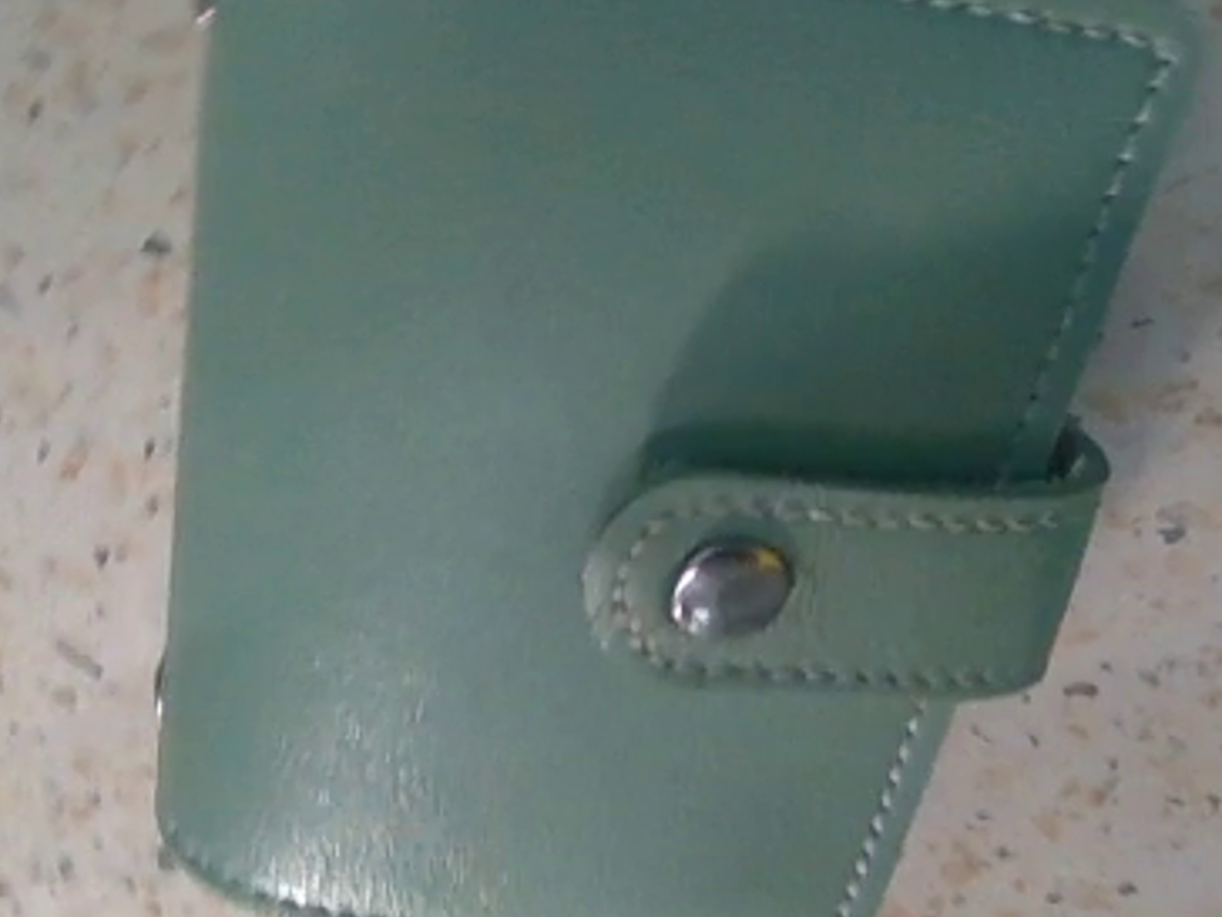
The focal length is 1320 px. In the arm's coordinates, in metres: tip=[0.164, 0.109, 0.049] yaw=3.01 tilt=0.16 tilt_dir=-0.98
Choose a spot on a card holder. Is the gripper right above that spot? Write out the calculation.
Card holder: pixel (622, 488)
Going straight down, the gripper lands at: (632, 609)
Gap right in the image ≈ -0.001 m
Gap up in the image ≈ 0.011 m
Image right, in the arm's axes = (cos(yaw), sin(yaw)) = (cos(3.01), sin(3.01)) = (-0.991, 0.131)
Image up, in the arm's axes = (-sin(yaw), cos(yaw)) = (-0.131, -0.991)
Move = gap right · image right + gap up · image up = -0.001 · (-0.991, 0.131) + 0.011 · (-0.131, -0.991) = (0.000, -0.011) m
Goal = tip + move = (0.164, 0.109) + (0.000, -0.011) = (0.164, 0.098) m
Distance to move = √(0.000² + (-0.011)²) = 0.011 m
Lined up (within 0.02 m)? 0.011 < 0.02, so yes
